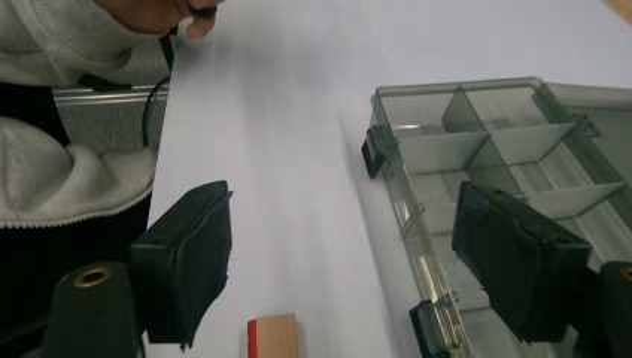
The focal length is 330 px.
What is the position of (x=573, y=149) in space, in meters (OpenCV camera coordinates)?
(0.177, -0.020, 0.220)

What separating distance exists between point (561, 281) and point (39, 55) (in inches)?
15.11

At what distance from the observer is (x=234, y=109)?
0.889ft

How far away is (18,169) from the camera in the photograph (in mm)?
228

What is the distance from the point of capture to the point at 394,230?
0.704 ft

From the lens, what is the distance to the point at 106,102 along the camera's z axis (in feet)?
3.954

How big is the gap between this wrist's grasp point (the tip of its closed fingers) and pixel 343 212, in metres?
0.110

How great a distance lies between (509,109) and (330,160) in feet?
0.507

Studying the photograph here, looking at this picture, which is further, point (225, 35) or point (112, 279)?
point (225, 35)

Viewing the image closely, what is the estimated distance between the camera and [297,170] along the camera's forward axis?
9.39 inches

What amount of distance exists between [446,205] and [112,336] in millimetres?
166

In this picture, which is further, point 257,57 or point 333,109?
point 257,57

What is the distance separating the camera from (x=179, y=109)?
0.270m

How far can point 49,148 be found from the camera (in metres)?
0.269

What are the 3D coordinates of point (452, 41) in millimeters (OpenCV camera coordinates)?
(144, -145, 339)

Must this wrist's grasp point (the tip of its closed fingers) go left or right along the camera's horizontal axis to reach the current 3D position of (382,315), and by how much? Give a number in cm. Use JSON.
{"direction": "right", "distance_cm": 2.9}

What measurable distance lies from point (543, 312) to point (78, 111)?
1.461 metres

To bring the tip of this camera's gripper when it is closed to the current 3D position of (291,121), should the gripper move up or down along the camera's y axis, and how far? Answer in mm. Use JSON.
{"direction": "up", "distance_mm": 53}

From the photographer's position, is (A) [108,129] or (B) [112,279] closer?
(B) [112,279]

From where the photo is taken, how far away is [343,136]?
25.9 cm

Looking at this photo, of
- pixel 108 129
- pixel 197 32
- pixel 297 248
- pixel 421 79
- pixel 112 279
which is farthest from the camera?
pixel 108 129

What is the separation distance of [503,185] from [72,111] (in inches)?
55.91

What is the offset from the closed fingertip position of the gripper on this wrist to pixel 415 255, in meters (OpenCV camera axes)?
(0.049, 0.038, 0.076)

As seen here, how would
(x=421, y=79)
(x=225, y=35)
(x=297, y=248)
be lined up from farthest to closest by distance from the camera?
(x=225, y=35) > (x=421, y=79) > (x=297, y=248)

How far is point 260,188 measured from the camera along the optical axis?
0.229 meters

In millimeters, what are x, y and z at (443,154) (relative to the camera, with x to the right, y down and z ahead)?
(88, -17, 223)

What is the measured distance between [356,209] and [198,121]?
0.479 ft
